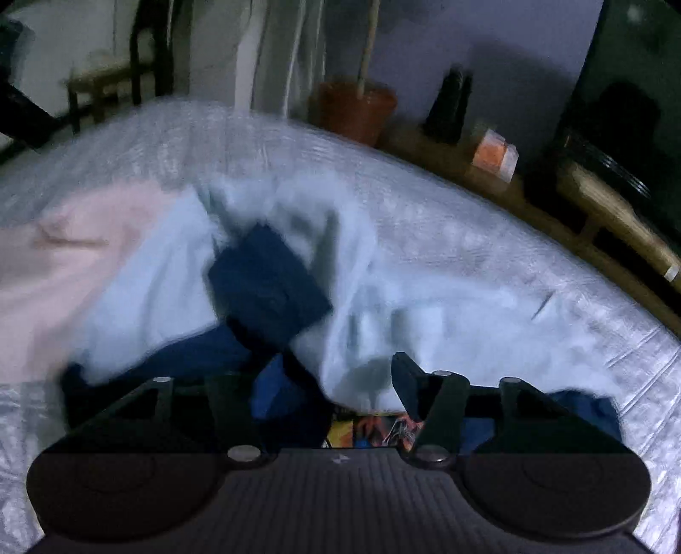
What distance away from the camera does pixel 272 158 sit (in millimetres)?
427

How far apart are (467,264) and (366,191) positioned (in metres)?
0.16

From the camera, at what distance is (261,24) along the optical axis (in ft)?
2.54

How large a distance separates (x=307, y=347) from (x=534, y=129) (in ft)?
3.95

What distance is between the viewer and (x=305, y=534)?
37 mm

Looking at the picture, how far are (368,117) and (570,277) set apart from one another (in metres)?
0.70

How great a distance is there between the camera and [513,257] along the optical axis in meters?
0.33

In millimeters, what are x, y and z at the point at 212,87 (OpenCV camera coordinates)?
(-435, -688, 894)

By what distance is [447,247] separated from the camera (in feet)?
1.06

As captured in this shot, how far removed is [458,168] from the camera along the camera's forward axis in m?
0.89

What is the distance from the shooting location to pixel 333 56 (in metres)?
1.05

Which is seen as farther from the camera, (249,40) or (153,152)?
(249,40)

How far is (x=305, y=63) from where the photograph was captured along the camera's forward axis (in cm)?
90.5

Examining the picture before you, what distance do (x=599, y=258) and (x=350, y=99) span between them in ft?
2.83

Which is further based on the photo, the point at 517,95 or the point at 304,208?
the point at 517,95

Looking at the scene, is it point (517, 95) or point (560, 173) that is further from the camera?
point (517, 95)

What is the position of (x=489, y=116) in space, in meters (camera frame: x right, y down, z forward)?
(0.556, -0.621, 0.963)

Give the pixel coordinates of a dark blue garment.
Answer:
[268, 281]
